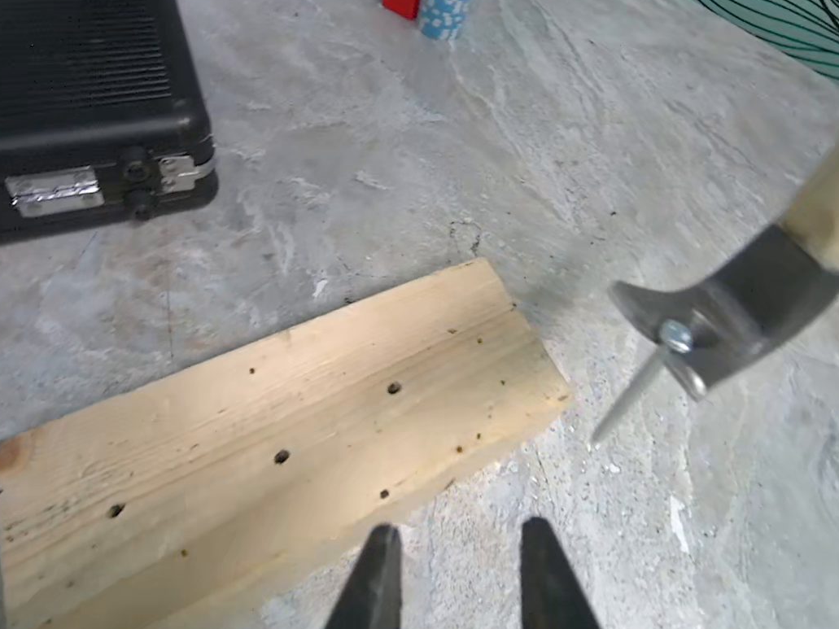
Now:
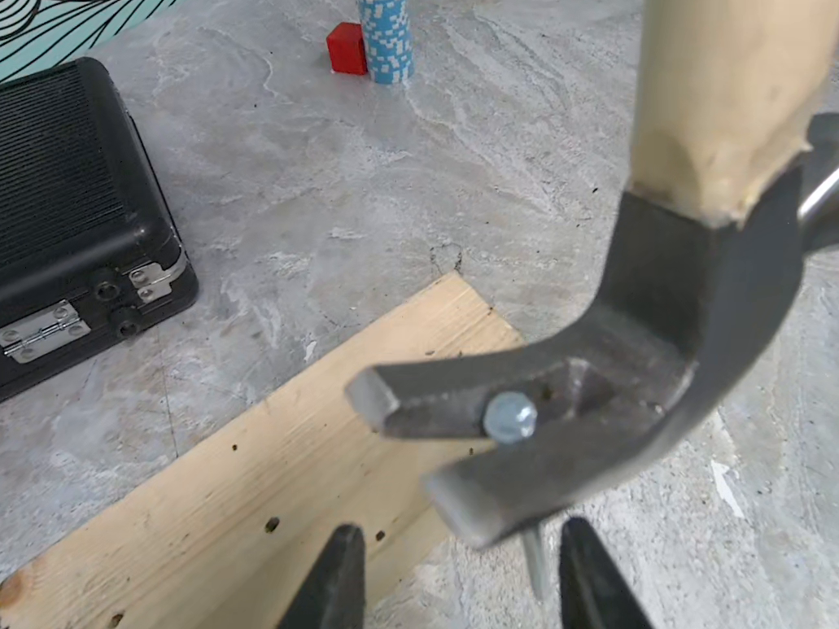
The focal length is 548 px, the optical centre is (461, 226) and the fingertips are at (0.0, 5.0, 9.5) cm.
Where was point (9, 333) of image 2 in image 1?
[23, 184]
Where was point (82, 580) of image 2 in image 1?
[83, 463]
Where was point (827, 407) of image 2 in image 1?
[775, 475]
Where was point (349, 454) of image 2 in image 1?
[364, 408]
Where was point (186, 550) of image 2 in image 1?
[194, 460]
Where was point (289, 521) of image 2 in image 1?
[298, 457]
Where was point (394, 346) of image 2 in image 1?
[419, 314]
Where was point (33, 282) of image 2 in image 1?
[64, 140]
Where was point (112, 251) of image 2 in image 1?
[151, 133]
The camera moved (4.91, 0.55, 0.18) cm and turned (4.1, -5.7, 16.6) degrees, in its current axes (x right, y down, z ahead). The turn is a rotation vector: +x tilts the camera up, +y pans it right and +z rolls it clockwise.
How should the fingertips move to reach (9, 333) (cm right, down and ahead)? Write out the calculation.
Same point in image 1: (23, 184)
Lens distortion: small
With the camera's turn undone = (23, 184) rotated by (-4.1, 5.7, -16.6) degrees = (115, 335)
Shift in x = 115 - 9 = 106 px
Pixels from centre = 115 - 461 = -346 px
Depth = (focal length * move right - pixels from centre * move ahead) / shift = (548 * 4.91 - (-346) * 0.18) / 106 = (2690.68 - (-62.28)) / 106 = 2752.96 / 106 = 26.0 cm
Right of the camera ~ -21.5 cm
Down from the camera ~ 4.7 cm
Offset = (right, down, depth) - fingertips = (-21.5, 4.7, 26.0) - (0.0, 5.0, 9.5) = (-21.5, -0.3, 16.5) cm
Between the fingers? no
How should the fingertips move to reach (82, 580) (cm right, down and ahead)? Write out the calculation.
Same point in image 1: (83, 463)
Lens distortion: small
With the camera's turn undone = (83, 463) rotated by (-4.1, 5.7, -16.6) degrees = (230, 586)
Shift in x = 230 - 82 = 148 px
Pixels from centre = 230 - 461 = -231 px
Depth = (focal length * move right - pixels from centre * move ahead) / shift = (548 * 4.91 - (-231) * 0.18) / 148 = (2690.68 - (-41.58)) / 148 = 2732.26 / 148 = 18.5 cm
Right of the camera ~ -12.9 cm
Down from the camera ~ 11.2 cm
Offset = (right, down, depth) - fingertips = (-12.9, 11.2, 18.5) - (0.0, 5.0, 9.5) = (-12.9, 6.2, 9.0) cm
Between the fingers? no
